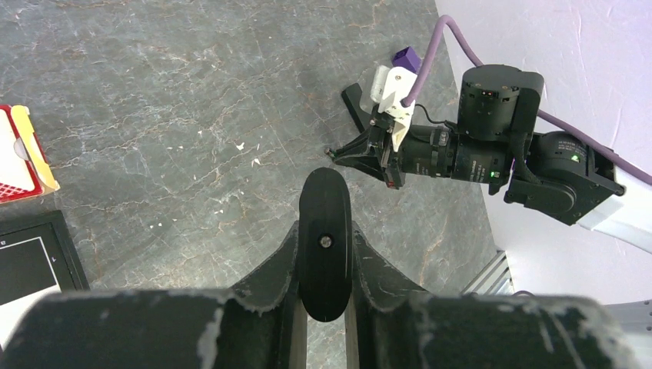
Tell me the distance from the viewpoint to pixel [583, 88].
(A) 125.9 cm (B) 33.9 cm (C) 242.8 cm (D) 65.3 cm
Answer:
D
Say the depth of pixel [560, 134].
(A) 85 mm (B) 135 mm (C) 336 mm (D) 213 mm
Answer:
C
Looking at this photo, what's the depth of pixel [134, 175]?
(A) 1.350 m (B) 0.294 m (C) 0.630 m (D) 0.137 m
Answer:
B
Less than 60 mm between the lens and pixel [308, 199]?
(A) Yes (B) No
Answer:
B
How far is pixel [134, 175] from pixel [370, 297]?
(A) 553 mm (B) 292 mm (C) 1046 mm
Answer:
B
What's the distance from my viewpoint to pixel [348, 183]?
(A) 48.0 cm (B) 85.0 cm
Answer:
A
